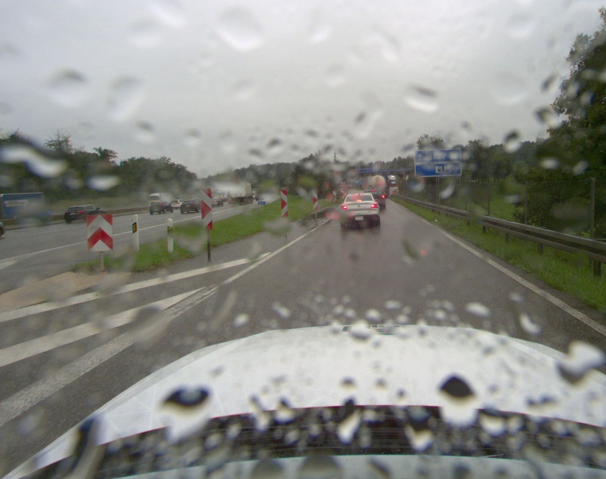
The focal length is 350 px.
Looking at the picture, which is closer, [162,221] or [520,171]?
[520,171]

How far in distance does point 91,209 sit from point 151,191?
3.66 ft

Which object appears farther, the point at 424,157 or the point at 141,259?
the point at 424,157

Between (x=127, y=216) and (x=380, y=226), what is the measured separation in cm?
916

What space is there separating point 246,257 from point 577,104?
950 centimetres

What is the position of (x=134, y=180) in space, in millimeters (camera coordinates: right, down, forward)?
(-3522, -1308, 8236)

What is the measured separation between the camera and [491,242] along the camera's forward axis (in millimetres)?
8681

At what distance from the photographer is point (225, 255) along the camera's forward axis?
362 inches

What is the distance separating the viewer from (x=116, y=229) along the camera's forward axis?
8335mm

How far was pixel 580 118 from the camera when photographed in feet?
26.1

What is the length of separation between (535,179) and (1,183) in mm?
108534

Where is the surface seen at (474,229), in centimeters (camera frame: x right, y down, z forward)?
(603, -31, 1153)

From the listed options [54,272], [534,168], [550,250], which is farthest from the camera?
[534,168]

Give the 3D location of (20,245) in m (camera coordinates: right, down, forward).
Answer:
(-5.12, 0.03, 7.69)

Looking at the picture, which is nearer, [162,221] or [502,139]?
[162,221]

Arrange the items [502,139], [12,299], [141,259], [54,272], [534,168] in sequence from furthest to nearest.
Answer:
[502,139] → [534,168] → [141,259] → [54,272] → [12,299]

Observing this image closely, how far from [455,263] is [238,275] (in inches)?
171

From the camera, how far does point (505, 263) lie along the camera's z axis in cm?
670

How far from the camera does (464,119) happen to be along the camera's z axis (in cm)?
2974

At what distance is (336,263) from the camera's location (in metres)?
7.91

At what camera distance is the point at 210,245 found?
463 inches

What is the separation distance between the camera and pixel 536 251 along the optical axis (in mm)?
6986

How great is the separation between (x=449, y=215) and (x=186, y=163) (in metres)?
12.7
